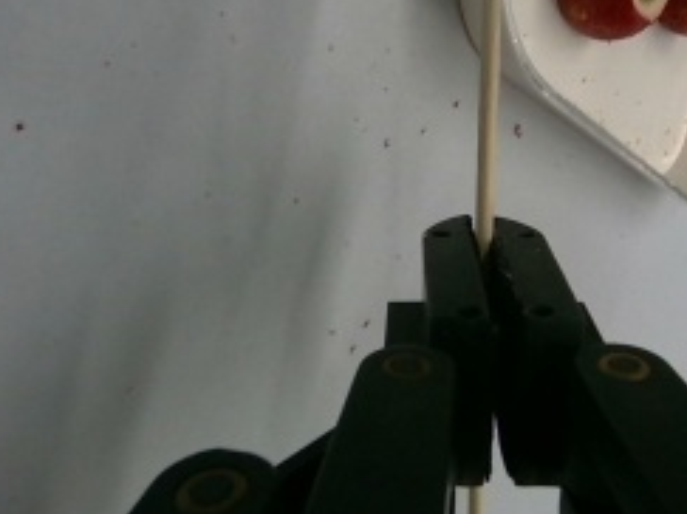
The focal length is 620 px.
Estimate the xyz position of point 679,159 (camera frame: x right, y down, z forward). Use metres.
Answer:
(0.124, -0.036, 0.211)

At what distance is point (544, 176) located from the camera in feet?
0.552

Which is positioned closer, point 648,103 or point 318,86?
point 318,86

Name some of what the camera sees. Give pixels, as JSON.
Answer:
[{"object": "thin wooden skewer", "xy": [484, 74]}]

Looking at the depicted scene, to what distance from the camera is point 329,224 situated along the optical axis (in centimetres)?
12.6

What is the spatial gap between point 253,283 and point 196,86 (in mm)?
37

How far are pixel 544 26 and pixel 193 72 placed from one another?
0.095 metres

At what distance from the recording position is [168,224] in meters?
0.106

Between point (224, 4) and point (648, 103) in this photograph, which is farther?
point (648, 103)

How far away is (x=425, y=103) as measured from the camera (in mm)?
135

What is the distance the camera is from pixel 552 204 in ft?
0.569

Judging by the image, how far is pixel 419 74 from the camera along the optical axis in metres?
0.133

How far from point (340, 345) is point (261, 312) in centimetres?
2.2

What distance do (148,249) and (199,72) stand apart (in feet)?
0.099

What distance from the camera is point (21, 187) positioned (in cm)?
9.2

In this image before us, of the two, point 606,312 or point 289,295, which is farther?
point 606,312

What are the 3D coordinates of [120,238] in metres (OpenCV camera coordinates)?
(-0.034, -0.003, 0.101)

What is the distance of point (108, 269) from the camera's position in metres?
0.101
